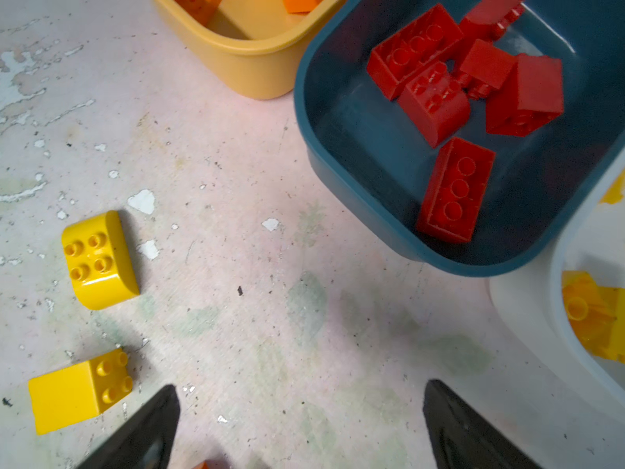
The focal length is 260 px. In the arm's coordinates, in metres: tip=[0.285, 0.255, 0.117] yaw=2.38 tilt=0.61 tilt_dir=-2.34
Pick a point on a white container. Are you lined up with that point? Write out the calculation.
White container: at (597, 245)
Where the gripper would land if lowered straight down: (293, 336)
Gap right in the picture ~ 0.237 m
Gap up in the picture ~ 0.064 m
Picture right, in the arm's axes = (cos(yaw), sin(yaw)) = (cos(2.38), sin(2.38)) = (-0.724, 0.690)
Picture up, in the arm's axes = (-sin(yaw), cos(yaw)) = (-0.690, -0.724)
Move = gap right * picture right + gap up * picture up = 0.237 * (-0.724, 0.690) + 0.064 * (-0.690, -0.724) = (-0.216, 0.117) m
Target = tip + move = (0.285, 0.255) + (-0.216, 0.117) = (0.069, 0.372) m
Length of the move = sqrt((-0.216)**2 + 0.117**2) = 0.246 m
Lined up (within 0.02 m)? 0.246 >= 0.02, so no
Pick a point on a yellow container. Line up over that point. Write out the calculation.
Yellow container: at (251, 43)
Where the gripper would land if lowered straight down: (293, 336)
Gap right in the picture ~ -0.024 m
Gap up in the picture ~ 0.160 m
Picture right, in the arm's axes = (cos(yaw), sin(yaw)) = (cos(2.38), sin(2.38)) = (-0.724, 0.690)
Picture up, in the arm's axes = (-sin(yaw), cos(yaw)) = (-0.690, -0.724)
Move = gap right * picture right + gap up * picture up = -0.024 * (-0.724, 0.690) + 0.160 * (-0.690, -0.724) = (-0.093, -0.132) m
Target = tip + move = (0.285, 0.255) + (-0.093, -0.132) = (0.192, 0.123) m
Length of the move = sqrt((-0.093)**2 + (-0.132)**2) = 0.161 m
Lined up before moving (within 0.02 m)? 0.161 >= 0.02, so no
